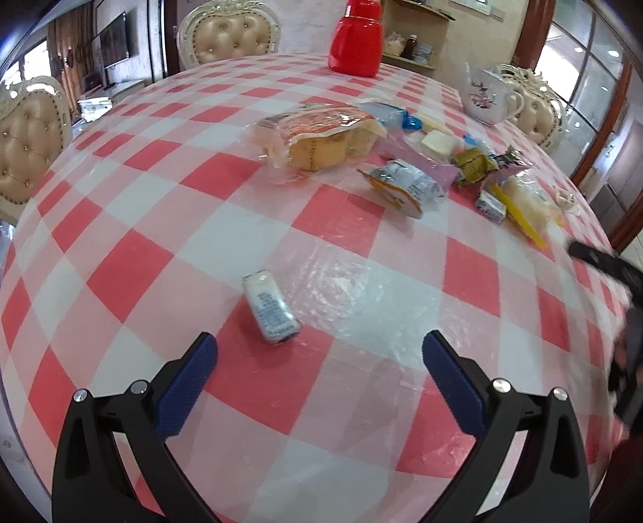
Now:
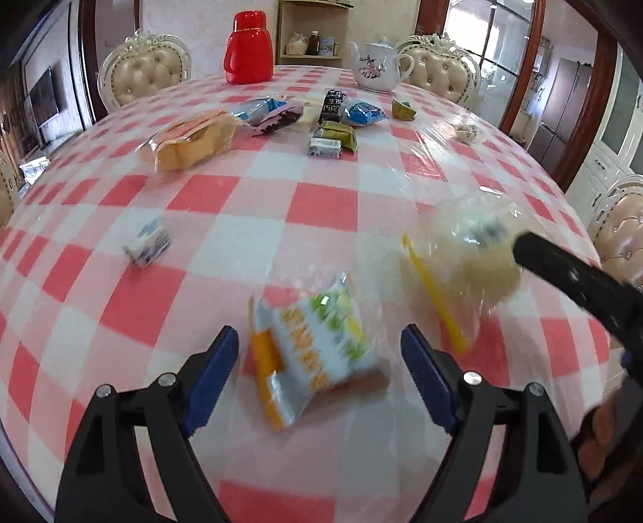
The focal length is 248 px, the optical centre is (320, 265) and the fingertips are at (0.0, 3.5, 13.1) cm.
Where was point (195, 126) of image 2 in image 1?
[337, 125]
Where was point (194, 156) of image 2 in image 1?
[327, 160]
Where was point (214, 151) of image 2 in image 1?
[345, 158]
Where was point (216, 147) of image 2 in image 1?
[346, 152]
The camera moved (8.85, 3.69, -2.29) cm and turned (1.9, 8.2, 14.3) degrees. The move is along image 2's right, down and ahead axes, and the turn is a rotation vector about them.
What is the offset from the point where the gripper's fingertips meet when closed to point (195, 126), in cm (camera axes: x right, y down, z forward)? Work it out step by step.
Same point in image 1: (337, 125)
Lens distortion: too large to triangulate
Depth ≈ 19.7 cm
Right of the camera ≈ -12.5 cm
Down from the camera ≈ -13.8 cm
From the fingertips = (right, down, depth) - fingertips = (-12.5, -13.8, 19.7) - (0.0, 3.5, 13.1) = (-12.5, -17.3, 6.6) cm
If I closed now, would that point be between the fingertips? no
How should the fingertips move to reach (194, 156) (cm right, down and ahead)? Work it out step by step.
Same point in image 1: (327, 160)
Lens distortion: too large to triangulate
Depth ≈ 21.7 cm
Right of the camera ≈ -13.1 cm
Down from the camera ≈ -11.3 cm
From the fingertips = (right, down, depth) - fingertips = (-13.1, -11.3, 21.7) - (0.0, 3.5, 13.1) = (-13.1, -14.8, 8.6) cm
If I closed now, would that point be between the fingertips? no
